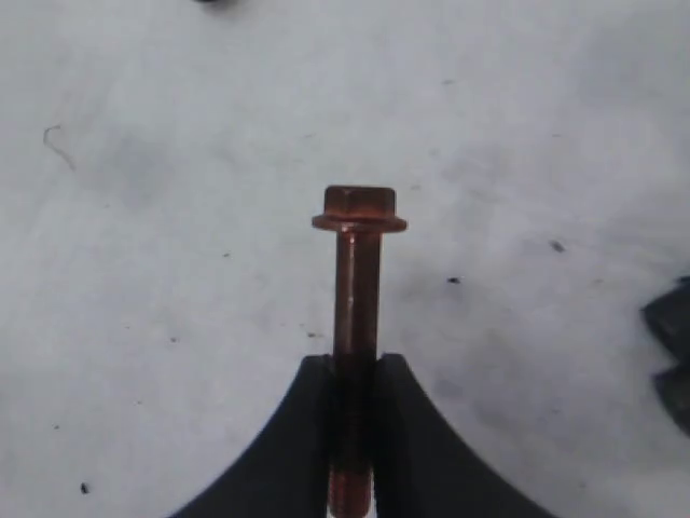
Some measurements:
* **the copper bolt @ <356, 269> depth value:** 10.1 cm.
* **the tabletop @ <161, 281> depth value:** 18.3 cm.
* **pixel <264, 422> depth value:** 17.3 cm.
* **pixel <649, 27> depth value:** 15.7 cm.
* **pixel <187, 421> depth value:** 17.8 cm.
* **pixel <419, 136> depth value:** 16.8 cm.
